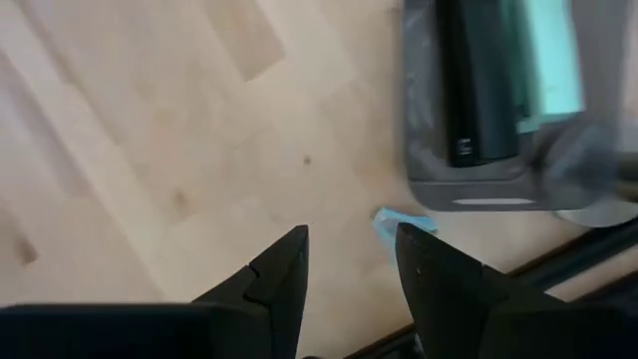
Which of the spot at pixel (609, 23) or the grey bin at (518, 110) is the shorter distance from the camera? The grey bin at (518, 110) is nearer.
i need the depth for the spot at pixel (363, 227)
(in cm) About 31.1 cm.
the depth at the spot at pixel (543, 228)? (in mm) Somewhere near 302 mm.
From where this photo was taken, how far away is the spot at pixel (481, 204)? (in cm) It's roughly 30.2 cm from the lens.
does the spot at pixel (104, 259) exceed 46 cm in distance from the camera no
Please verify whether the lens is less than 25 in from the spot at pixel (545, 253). yes
